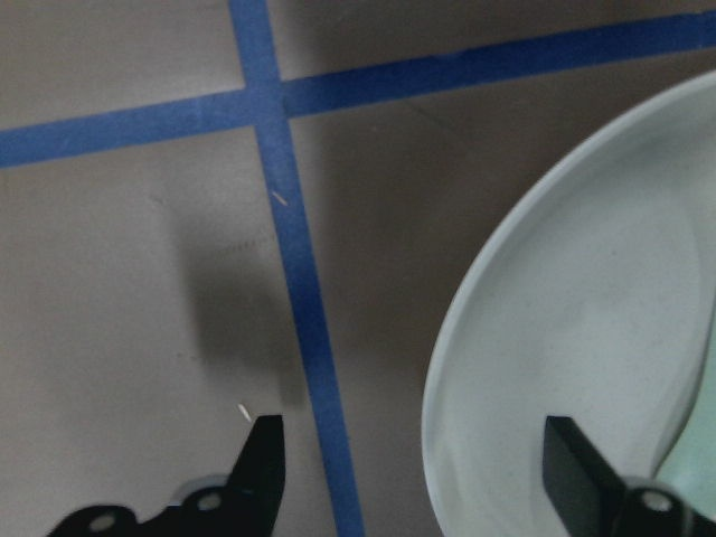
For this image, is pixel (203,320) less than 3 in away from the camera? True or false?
False.

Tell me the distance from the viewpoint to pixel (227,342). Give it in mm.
173 mm.

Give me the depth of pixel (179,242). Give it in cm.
16.2 cm.

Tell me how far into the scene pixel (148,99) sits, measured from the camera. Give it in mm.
149 mm.

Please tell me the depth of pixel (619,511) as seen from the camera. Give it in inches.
4.3 in.

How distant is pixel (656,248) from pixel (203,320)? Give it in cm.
15.3 cm.

